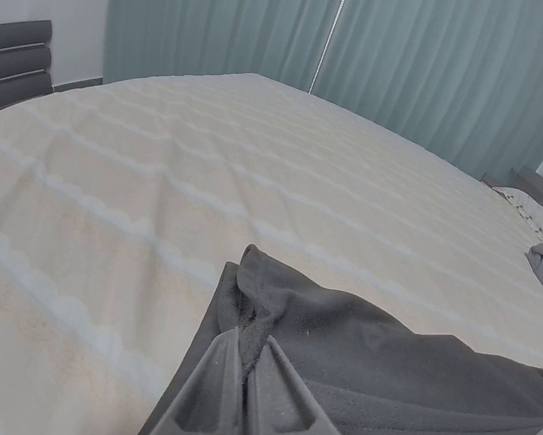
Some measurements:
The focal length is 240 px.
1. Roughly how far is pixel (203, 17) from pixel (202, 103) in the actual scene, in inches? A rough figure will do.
50 in
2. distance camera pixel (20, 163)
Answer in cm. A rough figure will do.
16 cm
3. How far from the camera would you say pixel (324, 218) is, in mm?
273 mm
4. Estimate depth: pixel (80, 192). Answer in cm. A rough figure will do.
17 cm
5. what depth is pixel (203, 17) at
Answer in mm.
1206 mm
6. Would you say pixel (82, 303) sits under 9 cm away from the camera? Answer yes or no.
no
